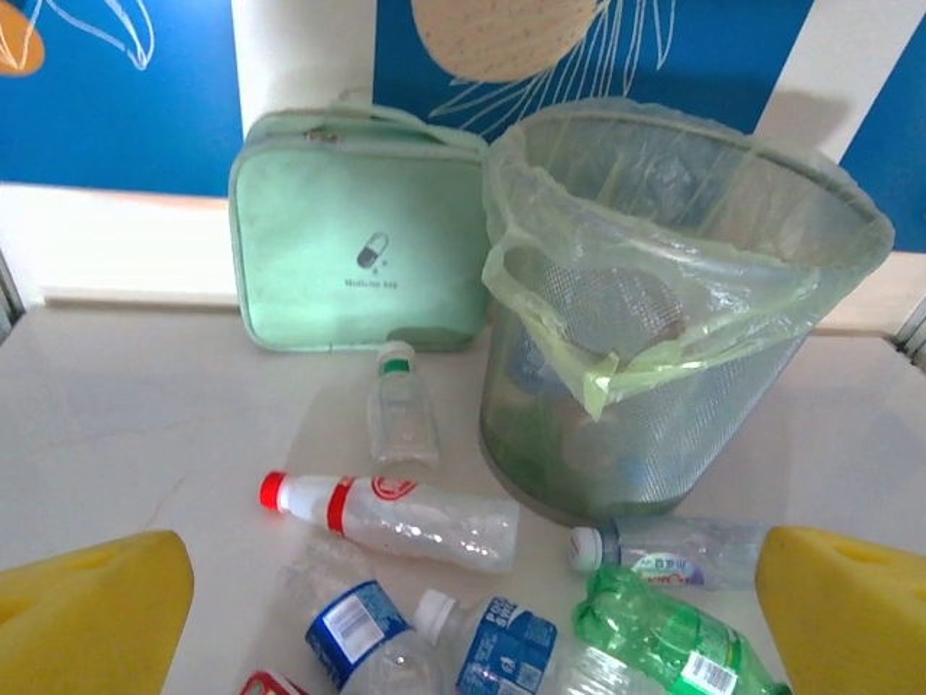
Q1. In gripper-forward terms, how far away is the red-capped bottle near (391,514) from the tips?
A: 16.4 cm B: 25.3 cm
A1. B

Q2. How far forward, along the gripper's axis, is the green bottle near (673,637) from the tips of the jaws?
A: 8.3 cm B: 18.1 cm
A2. B

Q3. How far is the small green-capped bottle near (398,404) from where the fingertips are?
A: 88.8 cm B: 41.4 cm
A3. B

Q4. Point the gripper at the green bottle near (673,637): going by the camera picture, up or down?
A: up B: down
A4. B

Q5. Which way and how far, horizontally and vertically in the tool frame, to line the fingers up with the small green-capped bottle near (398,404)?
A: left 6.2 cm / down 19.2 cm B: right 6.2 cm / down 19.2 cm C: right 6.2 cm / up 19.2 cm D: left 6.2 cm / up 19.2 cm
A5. A

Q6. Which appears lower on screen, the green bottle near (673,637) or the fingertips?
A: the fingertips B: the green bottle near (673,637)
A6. B

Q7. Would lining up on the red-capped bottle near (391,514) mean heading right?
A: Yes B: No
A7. B

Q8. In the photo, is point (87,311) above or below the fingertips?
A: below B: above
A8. B

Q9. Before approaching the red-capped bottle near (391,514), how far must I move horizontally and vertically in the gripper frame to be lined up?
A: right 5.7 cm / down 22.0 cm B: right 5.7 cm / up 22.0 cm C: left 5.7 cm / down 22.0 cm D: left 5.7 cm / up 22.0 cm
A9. C

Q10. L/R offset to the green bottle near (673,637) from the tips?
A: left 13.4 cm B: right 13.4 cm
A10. B

